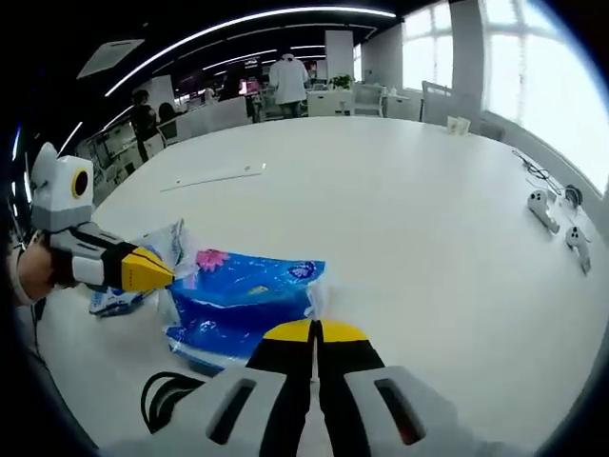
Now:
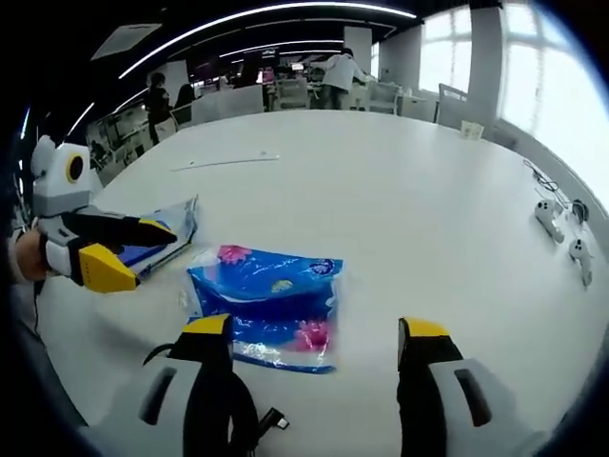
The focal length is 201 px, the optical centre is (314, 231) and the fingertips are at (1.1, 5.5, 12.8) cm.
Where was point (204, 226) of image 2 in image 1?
[190, 250]
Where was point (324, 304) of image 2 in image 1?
[303, 314]
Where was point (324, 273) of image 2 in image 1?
[304, 277]
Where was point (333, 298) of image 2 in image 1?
[311, 308]
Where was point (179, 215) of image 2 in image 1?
[166, 240]
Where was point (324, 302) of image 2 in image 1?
[303, 312]
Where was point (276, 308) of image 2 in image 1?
[253, 319]
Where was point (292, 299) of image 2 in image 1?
[268, 306]
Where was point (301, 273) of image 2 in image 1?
[278, 278]
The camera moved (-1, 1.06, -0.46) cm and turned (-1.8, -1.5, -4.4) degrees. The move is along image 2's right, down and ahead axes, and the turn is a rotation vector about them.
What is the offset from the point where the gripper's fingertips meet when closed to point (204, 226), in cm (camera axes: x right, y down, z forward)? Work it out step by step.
In image 1: (190, 250)
Lens distortion: too large to triangulate
Estimated depth ≈ 24.7 cm
Right of the camera ≈ -15.1 cm
Down from the camera ≈ -0.7 cm
Offset = (right, down, depth) - fingertips = (-15.1, -0.7, 24.7) - (1.1, 5.5, 12.8) = (-16.2, -6.2, 11.9) cm
Between the fingers? no
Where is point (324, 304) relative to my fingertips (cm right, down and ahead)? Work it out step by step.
In image 1: (303, 314)
Lens distortion: too large to triangulate
Estimated depth ≈ 14.2 cm
Right of the camera ≈ 0.8 cm
Down from the camera ≈ 5.4 cm
Offset = (right, down, depth) - fingertips = (0.8, 5.4, 14.2) - (1.1, 5.5, 12.8) = (-0.3, -0.1, 1.4) cm
Between the fingers? maybe
